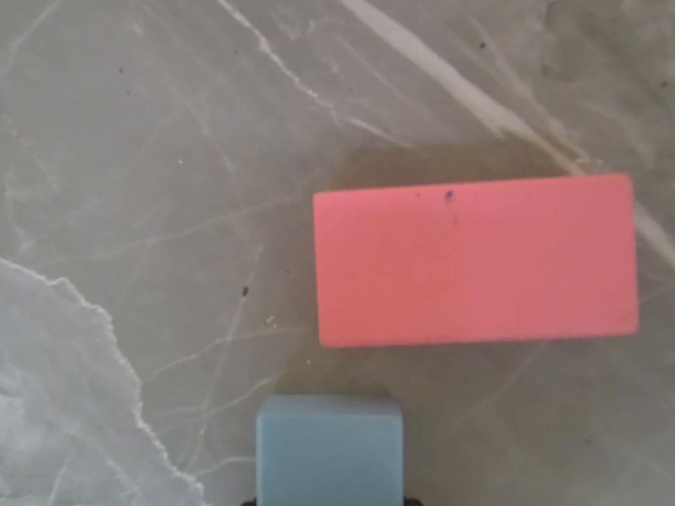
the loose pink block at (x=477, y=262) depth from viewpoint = 82 mm.
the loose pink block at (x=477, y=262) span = 59 mm.
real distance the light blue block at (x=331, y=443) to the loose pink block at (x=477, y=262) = 42 mm.
